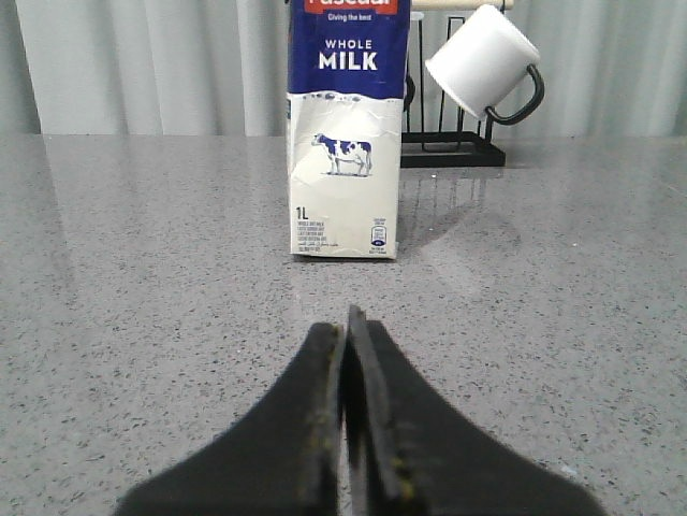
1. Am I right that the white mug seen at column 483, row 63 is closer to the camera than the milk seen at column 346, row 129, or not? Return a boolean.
False
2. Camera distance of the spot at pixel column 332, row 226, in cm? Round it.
It's roughly 35 cm from the lens.
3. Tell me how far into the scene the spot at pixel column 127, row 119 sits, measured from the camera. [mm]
Around 763 mm.
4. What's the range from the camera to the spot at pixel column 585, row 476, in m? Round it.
0.20 m, roughly.
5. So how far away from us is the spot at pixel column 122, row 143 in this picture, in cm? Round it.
Somewhere near 72 cm.
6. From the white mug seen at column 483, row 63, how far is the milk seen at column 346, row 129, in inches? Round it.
10 in or so.
